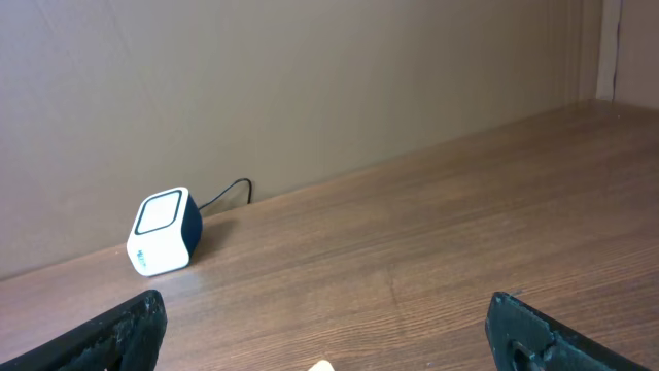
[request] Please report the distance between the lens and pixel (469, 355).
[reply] 262 mm
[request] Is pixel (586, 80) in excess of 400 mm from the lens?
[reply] Yep
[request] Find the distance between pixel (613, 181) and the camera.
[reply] 395 mm
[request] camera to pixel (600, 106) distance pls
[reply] 576 mm
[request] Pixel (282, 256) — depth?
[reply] 458 mm
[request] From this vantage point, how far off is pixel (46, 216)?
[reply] 636 mm
